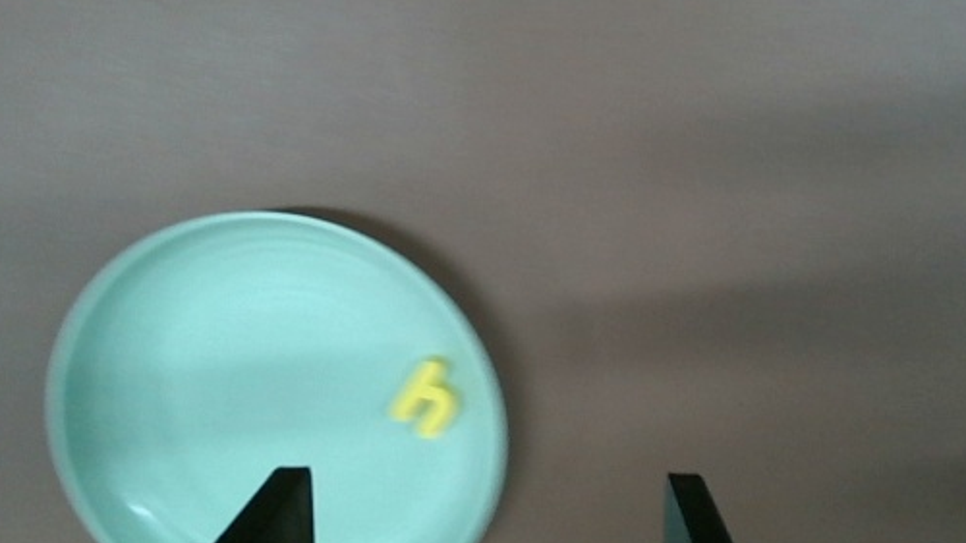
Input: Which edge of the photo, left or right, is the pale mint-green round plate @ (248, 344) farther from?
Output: right
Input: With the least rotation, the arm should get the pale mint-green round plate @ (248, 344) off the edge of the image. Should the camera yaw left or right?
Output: right
